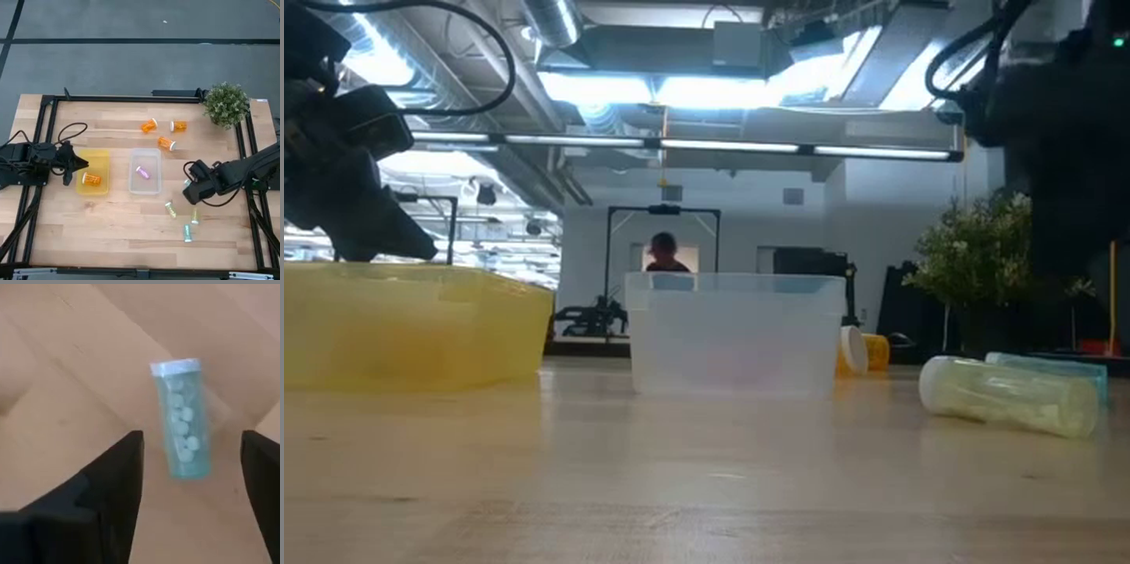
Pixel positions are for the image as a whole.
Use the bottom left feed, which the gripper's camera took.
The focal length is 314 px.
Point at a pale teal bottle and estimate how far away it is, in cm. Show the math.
Location: (180, 414)
Edges: (175, 360), (191, 478)
Span in the image = √((191 − 175)² + (478 − 360)²) = 119 px
True span ≈ 6.8 cm
Depth = focal length × true span ÷ span in the image = 314 × 6.8 ÷ 119 = 17.9 cm
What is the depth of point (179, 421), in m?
0.172
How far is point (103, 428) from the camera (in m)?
0.182
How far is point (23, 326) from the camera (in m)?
0.182
